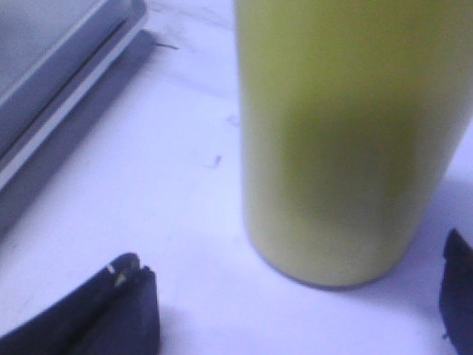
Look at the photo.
[request] If a printed copy of the photo were rotated by 180 degrees once, where would the scale at (68,12) be, left or right?
[reply] right
[request] Were the photo reflected across its horizontal midline, where would the cup at (371,50) end up, left or right?
[reply] right
[request] Where would you grab the cup at (371,50), its left or right side, to pull it in toward the middle of the image?
[reply] left
[request] Moving the scale at (68,12) which way, left or right, would make it less off-centre in the picture?
[reply] right
